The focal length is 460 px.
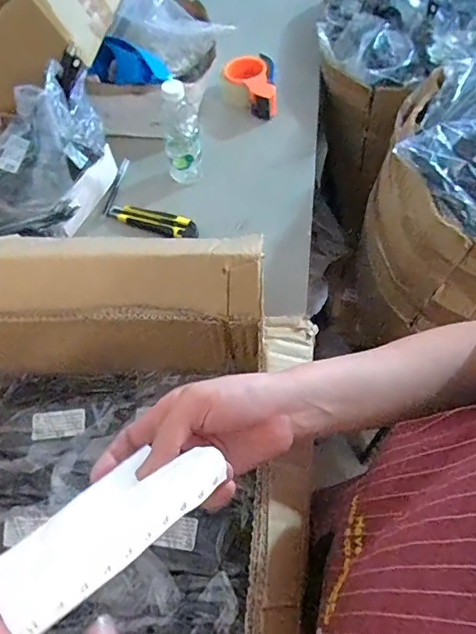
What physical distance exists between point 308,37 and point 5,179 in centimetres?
76.8

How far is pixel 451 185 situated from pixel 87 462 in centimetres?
54.7

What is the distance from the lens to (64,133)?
653 millimetres

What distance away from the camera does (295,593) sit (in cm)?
35.4

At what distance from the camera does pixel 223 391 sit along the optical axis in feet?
1.051

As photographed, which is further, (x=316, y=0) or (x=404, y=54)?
(x=316, y=0)

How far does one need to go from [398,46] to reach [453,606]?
921 millimetres

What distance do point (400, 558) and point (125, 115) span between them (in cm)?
82.7

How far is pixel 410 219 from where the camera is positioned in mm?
632

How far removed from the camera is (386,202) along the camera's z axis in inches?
27.49

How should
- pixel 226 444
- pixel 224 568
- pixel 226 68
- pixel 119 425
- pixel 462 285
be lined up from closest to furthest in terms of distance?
pixel 226 444, pixel 224 568, pixel 119 425, pixel 462 285, pixel 226 68

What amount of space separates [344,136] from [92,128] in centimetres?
54.6

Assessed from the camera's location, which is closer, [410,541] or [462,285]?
[410,541]

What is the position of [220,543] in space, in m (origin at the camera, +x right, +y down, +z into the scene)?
(-0.017, 0.223, 0.457)

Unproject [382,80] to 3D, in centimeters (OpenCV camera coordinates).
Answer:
(25.0, -40.9, 80.2)

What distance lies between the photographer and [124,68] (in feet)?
2.631

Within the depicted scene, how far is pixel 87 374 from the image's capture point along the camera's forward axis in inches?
23.03

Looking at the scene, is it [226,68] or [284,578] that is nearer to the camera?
[284,578]

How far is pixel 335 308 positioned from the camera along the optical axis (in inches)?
54.68

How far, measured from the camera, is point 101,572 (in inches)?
8.67

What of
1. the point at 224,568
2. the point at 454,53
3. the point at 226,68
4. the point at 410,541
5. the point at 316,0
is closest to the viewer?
the point at 410,541

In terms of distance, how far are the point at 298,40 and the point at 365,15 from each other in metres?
0.231

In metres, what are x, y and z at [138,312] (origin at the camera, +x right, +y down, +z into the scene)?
(-0.099, -0.004, 0.463)
